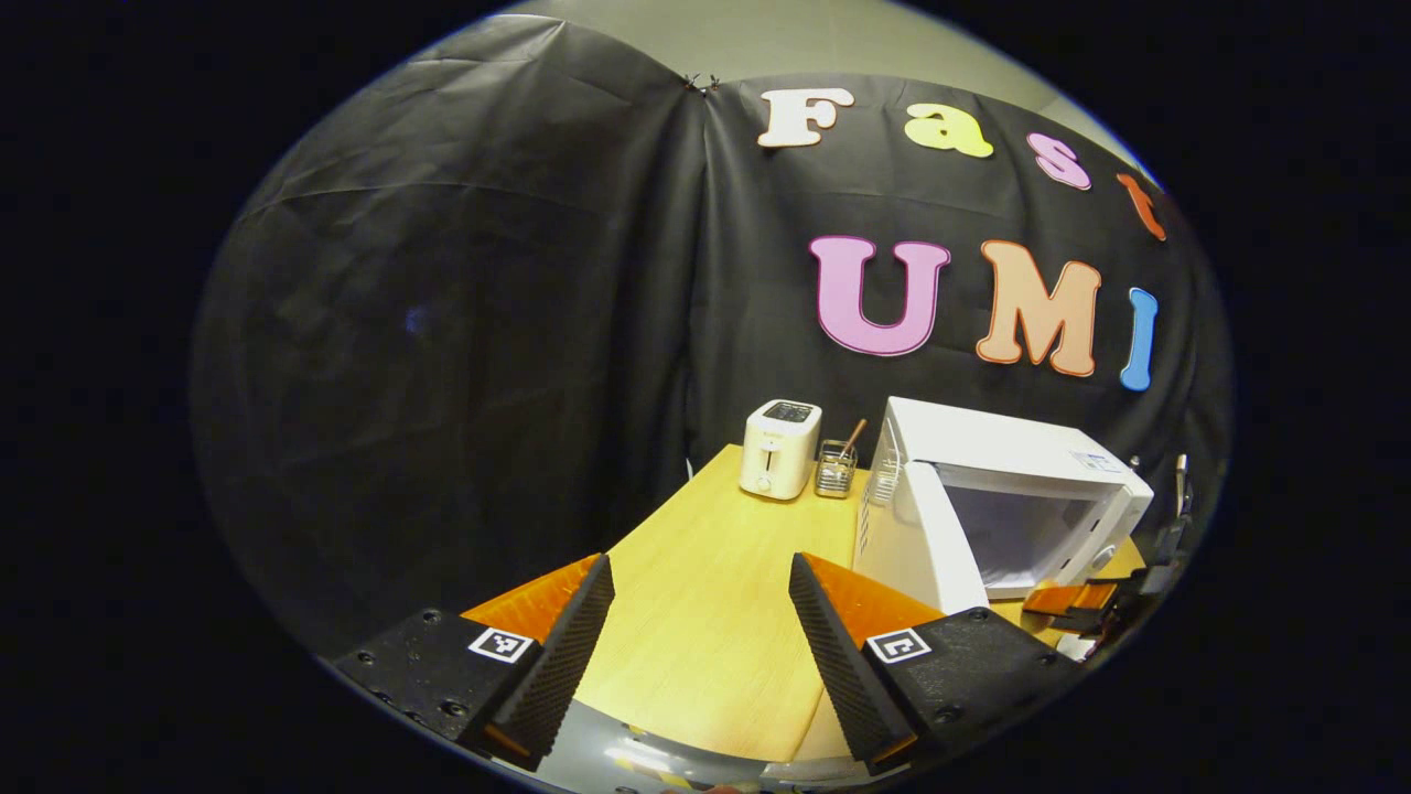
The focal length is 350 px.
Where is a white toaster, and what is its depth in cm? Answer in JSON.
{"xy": [779, 448], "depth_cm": 59.2}
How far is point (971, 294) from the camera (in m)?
0.546
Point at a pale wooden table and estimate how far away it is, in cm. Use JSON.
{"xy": [706, 596], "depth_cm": 38.8}
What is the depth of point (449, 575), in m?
0.375
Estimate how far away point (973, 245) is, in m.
0.508
